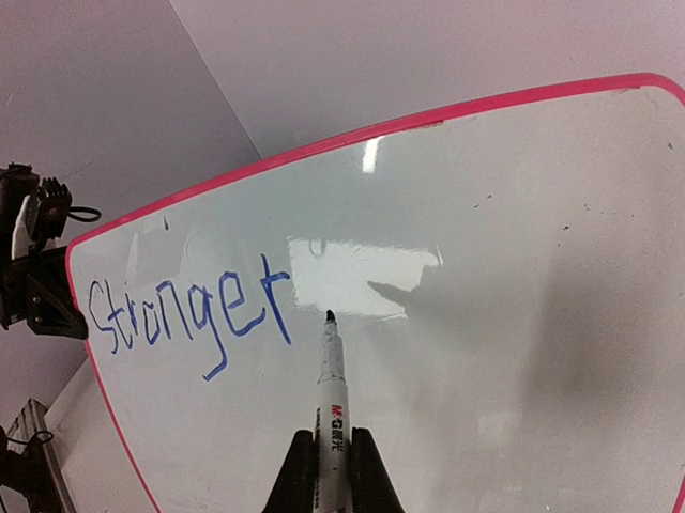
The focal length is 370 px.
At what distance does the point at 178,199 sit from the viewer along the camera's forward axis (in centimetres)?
19.6

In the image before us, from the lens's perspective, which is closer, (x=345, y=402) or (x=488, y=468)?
(x=345, y=402)

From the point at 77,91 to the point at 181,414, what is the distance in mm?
627

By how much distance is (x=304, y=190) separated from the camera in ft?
0.543

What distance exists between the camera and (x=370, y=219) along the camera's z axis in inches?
6.16

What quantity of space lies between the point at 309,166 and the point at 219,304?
3.54 inches

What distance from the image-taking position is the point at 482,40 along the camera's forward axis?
37.2cm

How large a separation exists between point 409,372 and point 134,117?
0.709 m

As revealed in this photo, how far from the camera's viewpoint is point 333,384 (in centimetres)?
10.7

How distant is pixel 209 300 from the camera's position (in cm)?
19.7

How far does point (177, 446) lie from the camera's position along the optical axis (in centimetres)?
23.4

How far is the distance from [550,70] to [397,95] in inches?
9.29

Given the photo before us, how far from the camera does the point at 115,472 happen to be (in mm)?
379

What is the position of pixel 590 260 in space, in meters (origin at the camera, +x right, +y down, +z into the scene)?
(0.102, 0.001, 0.124)

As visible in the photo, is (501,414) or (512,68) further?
(512,68)

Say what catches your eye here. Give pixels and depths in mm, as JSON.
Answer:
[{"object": "written word", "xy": [187, 310], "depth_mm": 205}]

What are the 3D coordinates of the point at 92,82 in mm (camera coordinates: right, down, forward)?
(-454, -327, 537)
